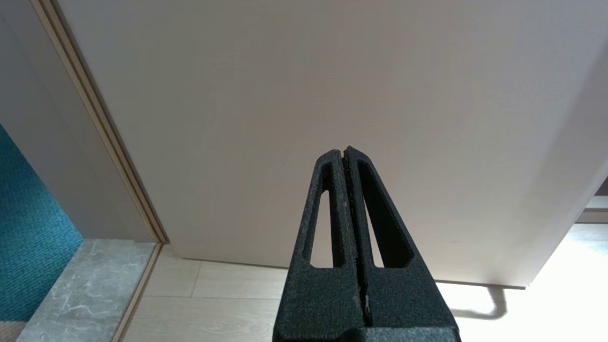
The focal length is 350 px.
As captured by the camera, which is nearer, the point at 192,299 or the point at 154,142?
the point at 154,142

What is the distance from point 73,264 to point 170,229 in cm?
31.8

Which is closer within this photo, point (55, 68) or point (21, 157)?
point (55, 68)

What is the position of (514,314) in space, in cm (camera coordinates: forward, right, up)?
(82.7, 51.2, -35.0)

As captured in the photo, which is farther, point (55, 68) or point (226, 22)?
point (55, 68)

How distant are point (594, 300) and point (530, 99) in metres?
0.638

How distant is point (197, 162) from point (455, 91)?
0.514m

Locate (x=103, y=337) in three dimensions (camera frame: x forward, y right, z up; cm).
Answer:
(80.3, -46.8, -38.9)

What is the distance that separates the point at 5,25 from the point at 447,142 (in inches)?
31.68

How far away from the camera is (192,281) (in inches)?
36.30

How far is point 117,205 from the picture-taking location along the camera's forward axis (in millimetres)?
901

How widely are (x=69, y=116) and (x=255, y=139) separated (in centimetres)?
39.8

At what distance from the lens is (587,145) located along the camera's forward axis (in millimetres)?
592

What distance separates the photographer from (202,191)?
0.791 metres

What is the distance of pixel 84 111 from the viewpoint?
0.708 m

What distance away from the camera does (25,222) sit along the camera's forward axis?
1.106m

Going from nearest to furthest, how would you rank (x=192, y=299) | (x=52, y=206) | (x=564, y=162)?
(x=564, y=162) < (x=192, y=299) < (x=52, y=206)

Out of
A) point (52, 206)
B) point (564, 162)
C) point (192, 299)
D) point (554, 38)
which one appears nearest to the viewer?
point (554, 38)

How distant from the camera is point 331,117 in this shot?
623mm

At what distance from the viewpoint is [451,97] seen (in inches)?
22.41

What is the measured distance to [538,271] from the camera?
2.697 feet

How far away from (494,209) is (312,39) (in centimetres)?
50.6

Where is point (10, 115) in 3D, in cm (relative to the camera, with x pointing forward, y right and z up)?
(75.7, -63.4, 11.9)
